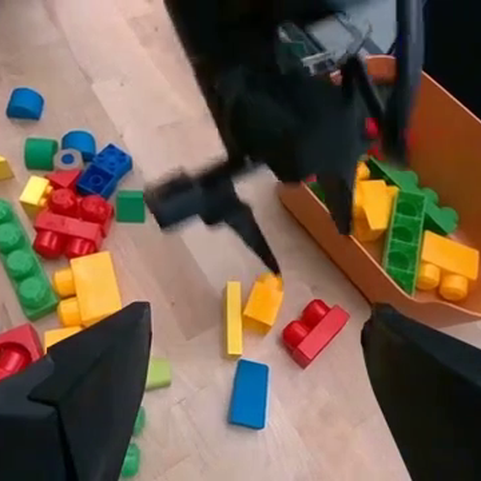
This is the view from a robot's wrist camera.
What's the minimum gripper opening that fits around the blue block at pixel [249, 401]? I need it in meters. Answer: 0.030 meters wide.
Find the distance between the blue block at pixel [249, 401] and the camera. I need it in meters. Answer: The depth is 0.385 meters.
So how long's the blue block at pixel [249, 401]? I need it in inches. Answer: About 2.2 inches, I think.
